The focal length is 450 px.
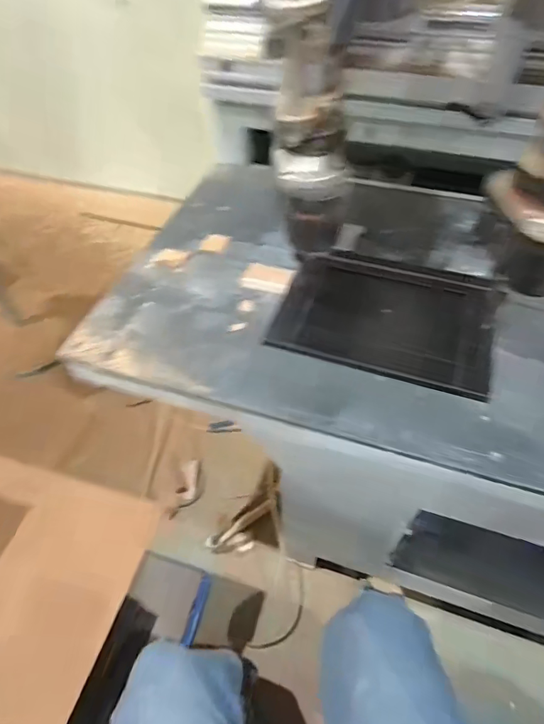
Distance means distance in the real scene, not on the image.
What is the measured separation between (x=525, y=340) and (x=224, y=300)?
409mm

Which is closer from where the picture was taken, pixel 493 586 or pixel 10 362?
pixel 493 586

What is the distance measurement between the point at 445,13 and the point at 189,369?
604mm

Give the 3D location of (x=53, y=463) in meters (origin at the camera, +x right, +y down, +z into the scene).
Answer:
(-0.639, 0.299, 1.323)

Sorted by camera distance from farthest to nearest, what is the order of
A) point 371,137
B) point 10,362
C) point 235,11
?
1. point 10,362
2. point 371,137
3. point 235,11

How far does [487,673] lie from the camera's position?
3.430 feet

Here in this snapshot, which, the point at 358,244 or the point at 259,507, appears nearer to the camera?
the point at 358,244

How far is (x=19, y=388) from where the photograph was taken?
1.489 metres

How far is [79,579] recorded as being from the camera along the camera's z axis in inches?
28.89

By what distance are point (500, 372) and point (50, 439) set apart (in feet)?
4.136

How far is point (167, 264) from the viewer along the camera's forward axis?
0.712 m

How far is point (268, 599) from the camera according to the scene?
1084 millimetres

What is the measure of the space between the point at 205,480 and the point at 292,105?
1041mm

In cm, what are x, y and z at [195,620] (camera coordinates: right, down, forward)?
(-16.0, 53.9, 94.0)

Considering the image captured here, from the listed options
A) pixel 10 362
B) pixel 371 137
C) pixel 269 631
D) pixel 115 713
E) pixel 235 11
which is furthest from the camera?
pixel 10 362

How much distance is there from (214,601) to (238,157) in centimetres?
99.3

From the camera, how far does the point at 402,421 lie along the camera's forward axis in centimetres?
51.9

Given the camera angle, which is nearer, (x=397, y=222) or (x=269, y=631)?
(x=397, y=222)

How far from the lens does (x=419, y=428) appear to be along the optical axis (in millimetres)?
514

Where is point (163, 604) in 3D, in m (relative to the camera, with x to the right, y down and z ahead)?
(-0.219, 0.487, 0.907)

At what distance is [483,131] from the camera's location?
27.72 inches

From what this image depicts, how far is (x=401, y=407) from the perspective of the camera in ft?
1.726

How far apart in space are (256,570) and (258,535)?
0.102 metres
